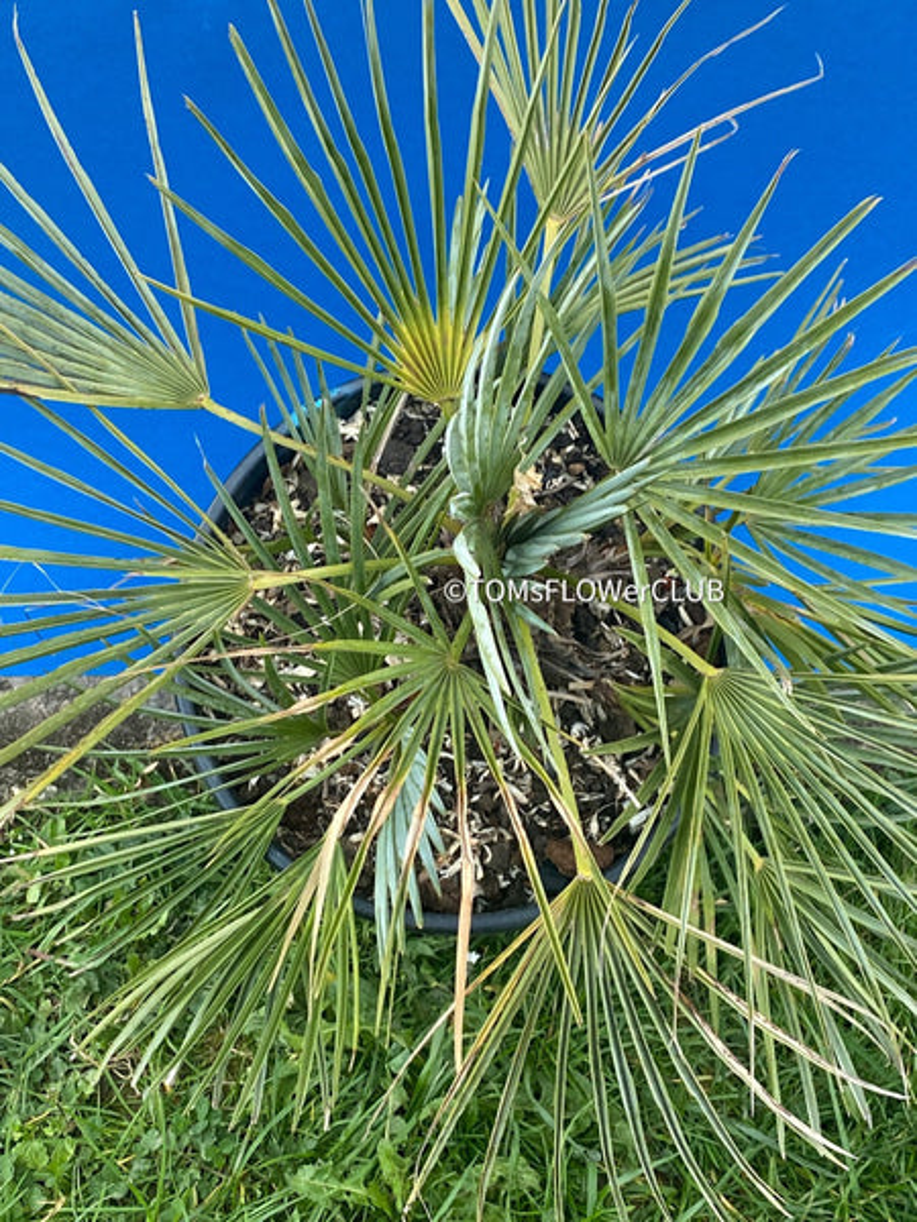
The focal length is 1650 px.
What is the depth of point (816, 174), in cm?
137.0
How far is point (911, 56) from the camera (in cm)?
130.5
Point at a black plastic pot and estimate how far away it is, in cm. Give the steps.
Position in the image: (233, 799)
Opposite edges: (229, 477), (453, 933)
Span in the image = √((453 − 229)² + (933 − 477)²) = 508 px
True span ≈ 37.0 cm
Depth = focal length × true span ÷ span in the image = 1650 × 37.0 ÷ 508 = 120.2 cm
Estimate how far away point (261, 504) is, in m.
1.237
